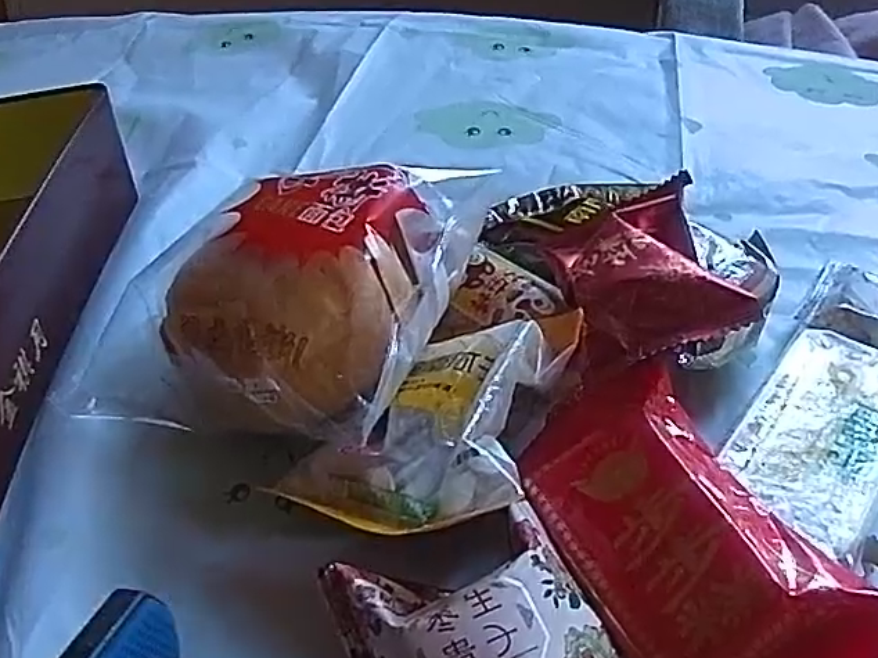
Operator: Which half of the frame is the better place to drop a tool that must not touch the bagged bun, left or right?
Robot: Right
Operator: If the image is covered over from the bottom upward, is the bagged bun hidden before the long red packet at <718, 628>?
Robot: No
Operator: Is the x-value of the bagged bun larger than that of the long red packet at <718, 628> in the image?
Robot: No
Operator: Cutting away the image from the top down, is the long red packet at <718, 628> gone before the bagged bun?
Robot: No
